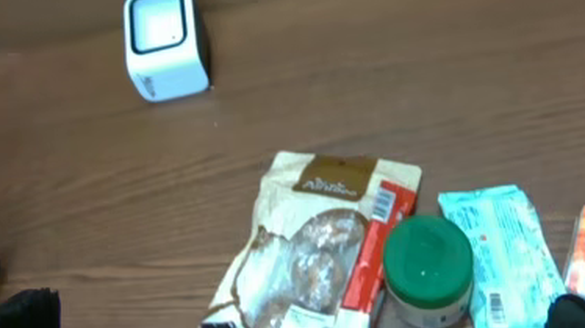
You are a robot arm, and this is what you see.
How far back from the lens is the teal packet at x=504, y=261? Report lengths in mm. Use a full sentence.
The teal packet at x=504, y=261 lies at roughly 413 millimetres from the camera.
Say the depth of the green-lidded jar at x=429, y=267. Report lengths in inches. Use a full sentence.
The green-lidded jar at x=429, y=267 appears at a camera distance of 14.4 inches.
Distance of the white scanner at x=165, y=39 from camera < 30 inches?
yes
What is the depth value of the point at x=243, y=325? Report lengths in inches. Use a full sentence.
The point at x=243, y=325 lies at roughly 17.5 inches from the camera.
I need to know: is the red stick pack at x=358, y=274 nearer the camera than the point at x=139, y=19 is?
yes
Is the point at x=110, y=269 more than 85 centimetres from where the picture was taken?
no
